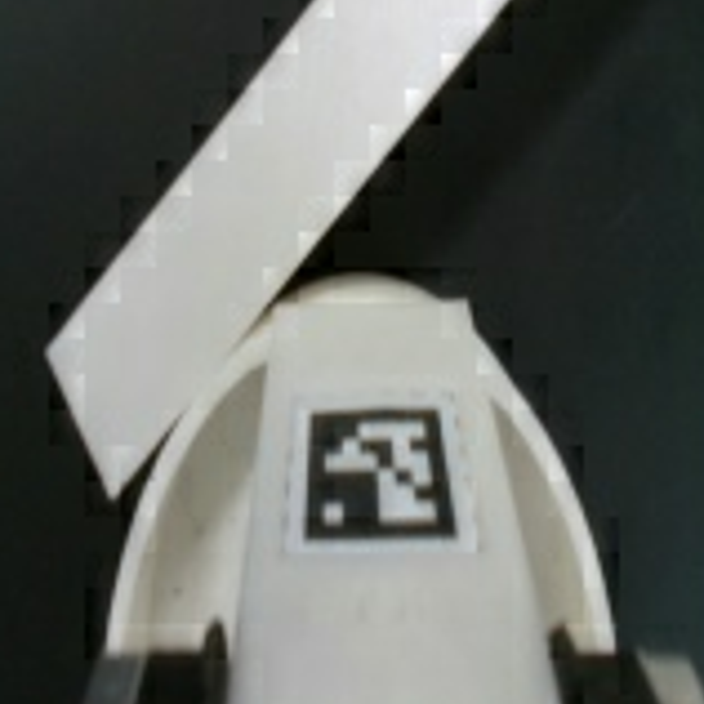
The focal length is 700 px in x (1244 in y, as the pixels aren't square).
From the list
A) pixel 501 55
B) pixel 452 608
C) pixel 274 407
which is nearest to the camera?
pixel 452 608

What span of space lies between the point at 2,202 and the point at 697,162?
6.19 inches

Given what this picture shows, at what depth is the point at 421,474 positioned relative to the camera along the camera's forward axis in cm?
8.4

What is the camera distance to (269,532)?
3.08 inches

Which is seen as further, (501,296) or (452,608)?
(501,296)

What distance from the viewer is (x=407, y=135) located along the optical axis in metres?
0.158

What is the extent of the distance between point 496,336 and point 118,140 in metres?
0.090

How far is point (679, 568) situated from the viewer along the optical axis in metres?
0.166

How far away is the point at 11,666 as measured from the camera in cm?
17.2

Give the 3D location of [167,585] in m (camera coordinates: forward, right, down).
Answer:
(0.155, -0.041, 0.029)

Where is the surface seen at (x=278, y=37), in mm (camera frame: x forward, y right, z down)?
(157, -16, -40)

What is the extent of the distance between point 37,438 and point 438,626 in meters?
0.127

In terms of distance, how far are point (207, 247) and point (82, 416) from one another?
0.031m

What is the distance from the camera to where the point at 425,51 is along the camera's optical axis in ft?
0.414

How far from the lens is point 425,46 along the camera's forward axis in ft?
0.414

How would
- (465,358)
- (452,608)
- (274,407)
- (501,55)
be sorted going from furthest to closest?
(501,55) > (465,358) > (274,407) > (452,608)

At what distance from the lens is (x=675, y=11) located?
154 mm

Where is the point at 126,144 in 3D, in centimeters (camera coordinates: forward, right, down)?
(16.0, -5.1, -2.7)

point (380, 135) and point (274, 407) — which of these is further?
point (380, 135)

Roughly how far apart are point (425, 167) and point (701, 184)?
0.061 m

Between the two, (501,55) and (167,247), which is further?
(501,55)

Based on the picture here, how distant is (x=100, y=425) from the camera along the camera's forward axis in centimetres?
13.4

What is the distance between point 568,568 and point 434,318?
41mm
